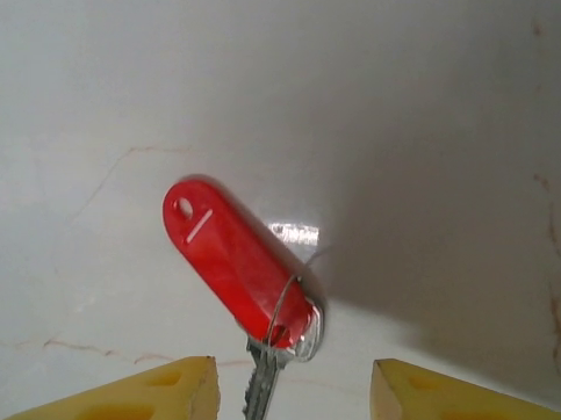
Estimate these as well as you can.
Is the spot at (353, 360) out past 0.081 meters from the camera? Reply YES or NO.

YES

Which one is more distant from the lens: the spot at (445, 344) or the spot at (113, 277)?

spot at (113, 277)

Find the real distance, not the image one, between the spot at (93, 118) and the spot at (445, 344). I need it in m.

0.103

